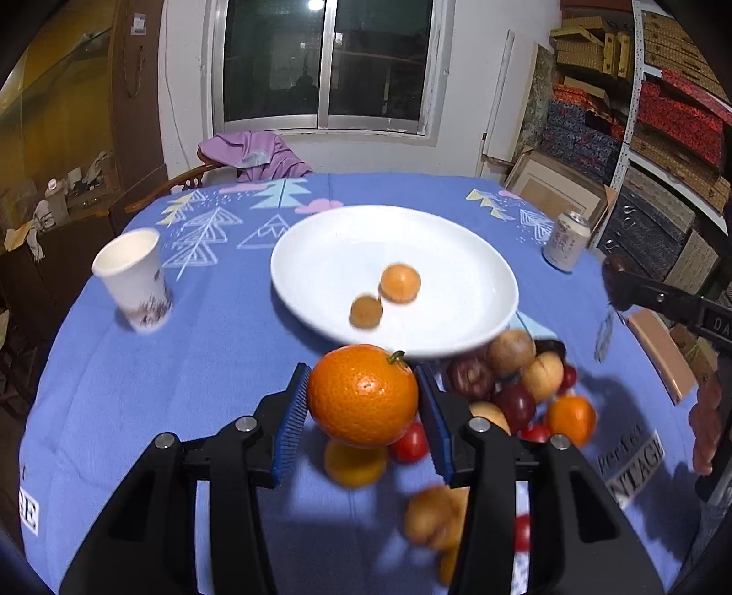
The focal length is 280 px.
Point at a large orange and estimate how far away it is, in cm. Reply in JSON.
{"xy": [362, 391], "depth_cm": 9.6}
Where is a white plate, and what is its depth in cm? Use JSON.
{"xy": [331, 259], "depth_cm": 31.9}
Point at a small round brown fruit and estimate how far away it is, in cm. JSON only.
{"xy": [512, 350], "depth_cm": 19.7}
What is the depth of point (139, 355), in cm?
20.0
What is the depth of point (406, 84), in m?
1.15
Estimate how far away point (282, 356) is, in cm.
22.5
